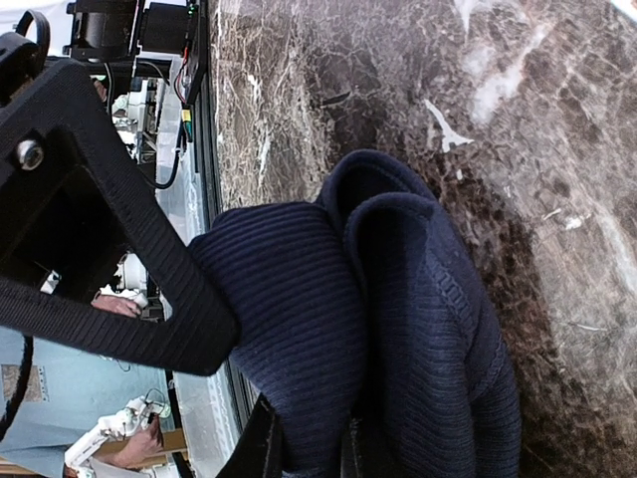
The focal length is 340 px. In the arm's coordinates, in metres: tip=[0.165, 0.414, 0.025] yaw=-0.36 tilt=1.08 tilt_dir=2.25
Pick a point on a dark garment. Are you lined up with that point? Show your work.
Dark garment: pixel (354, 289)
Where the gripper would land if it went straight down: (359, 397)
Error right in the image: about 0.020 m
Error up in the image: about 0.041 m
Image right, in the arm's axes = (cos(yaw), sin(yaw)) = (cos(-0.36), sin(-0.36)) = (0.936, -0.352)
Image up, in the arm's axes = (-sin(yaw), cos(yaw)) = (0.352, 0.936)
Move = error right * image right + error up * image up = 0.020 * (0.936, -0.352) + 0.041 * (0.352, 0.936) = (0.033, 0.031) m
New position = tip + move = (0.165, 0.414) + (0.033, 0.031) = (0.198, 0.445) m
Length of the move = sqrt(0.033^2 + 0.031^2) = 0.045 m
Lined up (within 0.02 m)? 0.045 >= 0.02, so no
